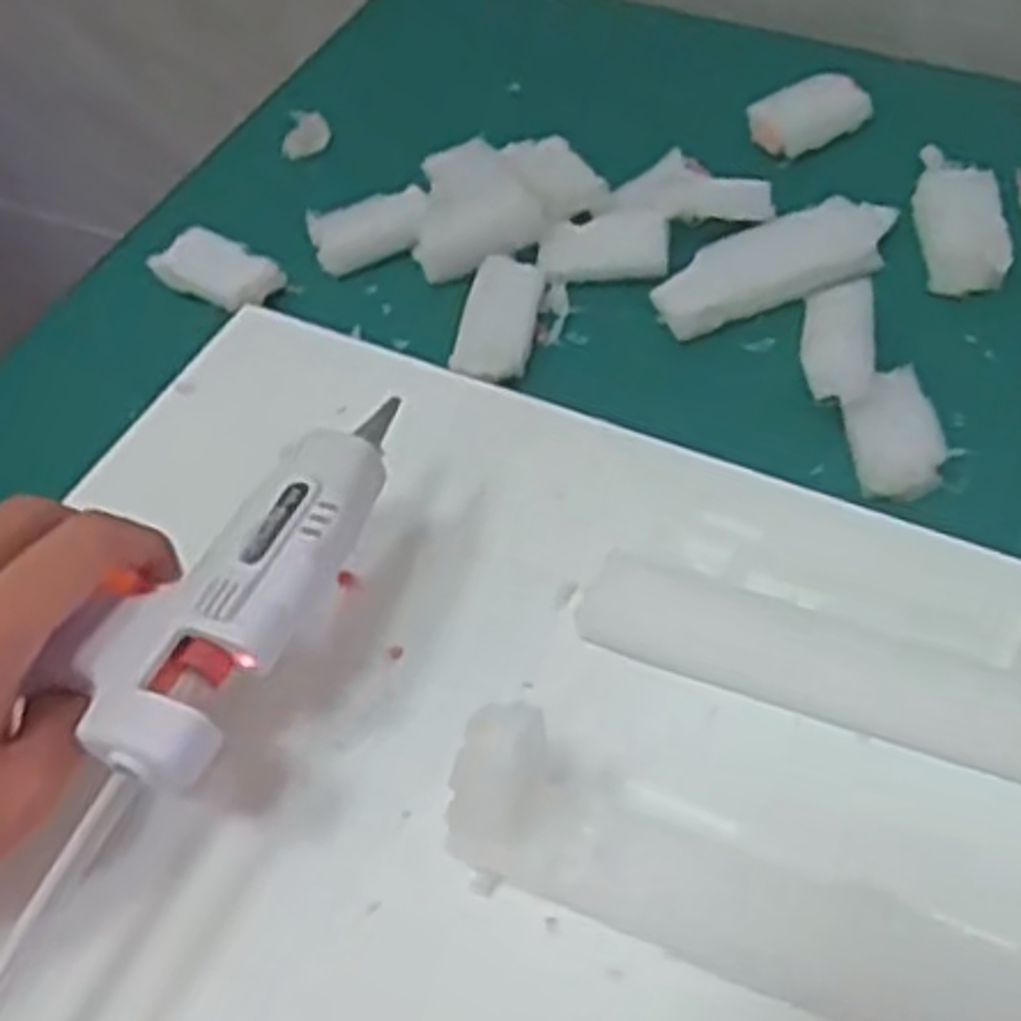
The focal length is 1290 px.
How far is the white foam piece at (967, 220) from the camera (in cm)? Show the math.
Edges: (931, 144), (965, 295)
Physical size ≈ 6.5 cm
Size in pixels = √((965 - 931)² + (295 - 144)²) = 155 px
Distance from the camera = focal length · physical size / size in pixels = 1290 · 6.5 / 155 = 54.1 cm
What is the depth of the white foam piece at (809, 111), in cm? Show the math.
Edges: (751, 140), (868, 93)
Physical size ≈ 5.8 cm
Size in pixels = √((868 - 751)² + (140 - 93)²) = 126 px
Distance from the camera = focal length · physical size / size in pixels = 1290 · 5.8 / 126 = 59.4 cm
